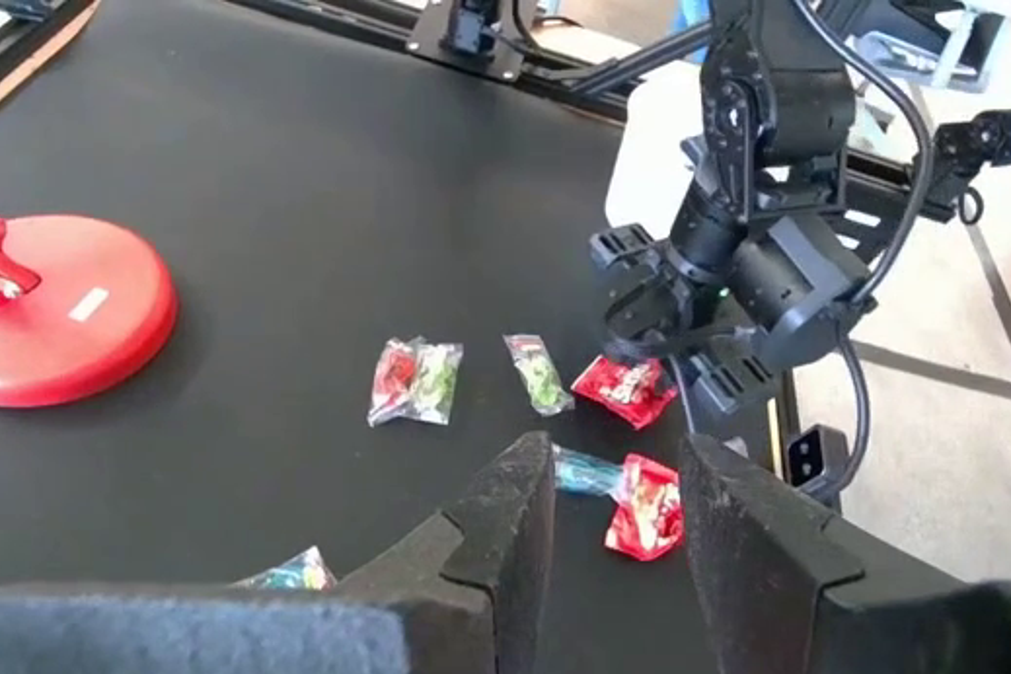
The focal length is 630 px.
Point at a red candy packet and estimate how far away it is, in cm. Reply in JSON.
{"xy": [645, 528], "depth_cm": 45.1}
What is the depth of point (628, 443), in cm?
50.3
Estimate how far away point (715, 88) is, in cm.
35.6
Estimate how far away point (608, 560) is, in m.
0.45
